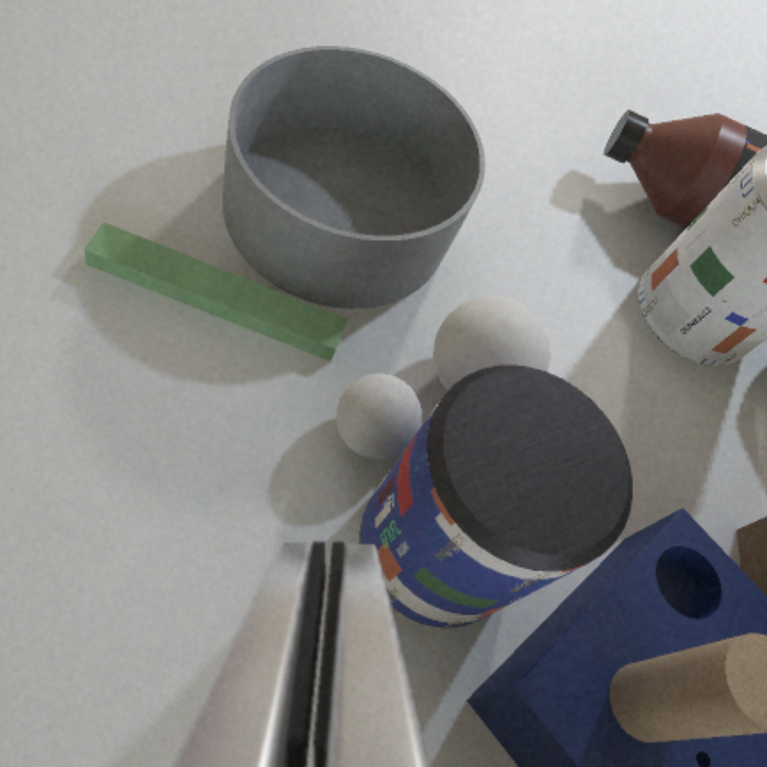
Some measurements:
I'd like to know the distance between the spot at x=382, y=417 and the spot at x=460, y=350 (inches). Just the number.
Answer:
2.0
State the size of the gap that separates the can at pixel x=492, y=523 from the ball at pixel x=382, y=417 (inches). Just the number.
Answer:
0.2
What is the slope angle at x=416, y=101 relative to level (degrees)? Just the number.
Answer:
90
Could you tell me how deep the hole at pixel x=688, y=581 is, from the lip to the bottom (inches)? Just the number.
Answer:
0.6
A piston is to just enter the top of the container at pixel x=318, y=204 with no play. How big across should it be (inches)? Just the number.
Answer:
5.0
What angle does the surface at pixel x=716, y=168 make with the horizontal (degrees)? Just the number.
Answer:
46
